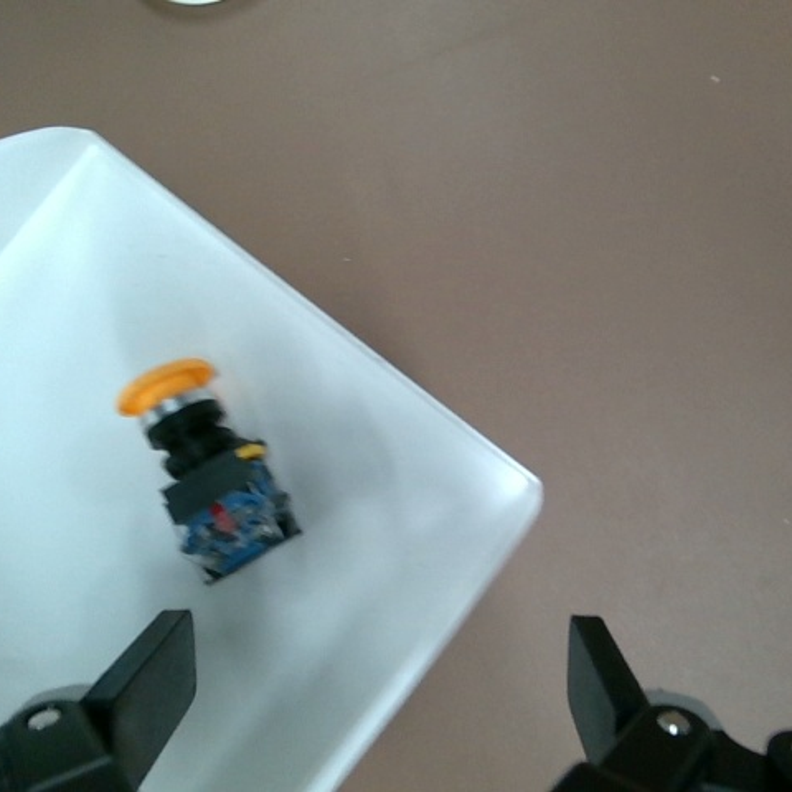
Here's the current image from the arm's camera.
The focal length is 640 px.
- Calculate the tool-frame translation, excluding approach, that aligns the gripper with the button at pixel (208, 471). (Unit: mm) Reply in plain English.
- To line the gripper up with the button at pixel (208, 471) in its own frame, it should move 70 mm to the left and 24 mm up.
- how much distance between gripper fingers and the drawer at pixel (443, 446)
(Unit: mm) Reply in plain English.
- Measured at the fingertips, my distance to the drawer at pixel (443, 446) is 103 mm.
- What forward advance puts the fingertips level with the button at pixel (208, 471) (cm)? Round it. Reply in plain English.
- Measured along the approach axis, the fingertips are short of the button at pixel (208, 471) by 8 cm.
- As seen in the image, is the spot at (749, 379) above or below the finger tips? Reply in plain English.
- In the image, the spot at (749, 379) is above the finger tips.
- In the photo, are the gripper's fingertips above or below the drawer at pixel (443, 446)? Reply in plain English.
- The gripper's fingertips appear below the drawer at pixel (443, 446) in the photo.
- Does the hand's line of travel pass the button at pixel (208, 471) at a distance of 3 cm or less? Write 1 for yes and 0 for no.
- 0
